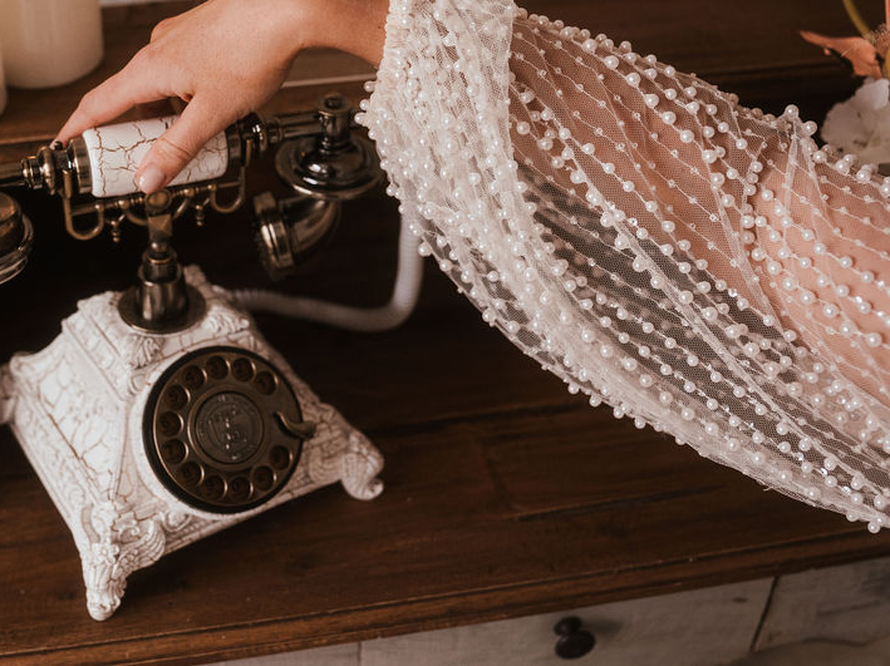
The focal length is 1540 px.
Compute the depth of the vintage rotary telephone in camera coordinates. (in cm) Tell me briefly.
About 83 cm.
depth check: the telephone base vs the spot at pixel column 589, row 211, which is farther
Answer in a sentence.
I'd go with the telephone base.
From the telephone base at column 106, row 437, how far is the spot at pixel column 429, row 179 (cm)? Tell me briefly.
About 23 cm, straight-line.
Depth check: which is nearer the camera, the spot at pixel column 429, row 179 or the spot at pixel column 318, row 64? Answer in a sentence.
The spot at pixel column 429, row 179 is closer to the camera.
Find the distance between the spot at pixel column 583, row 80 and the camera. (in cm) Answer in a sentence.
I'd estimate 70 cm.
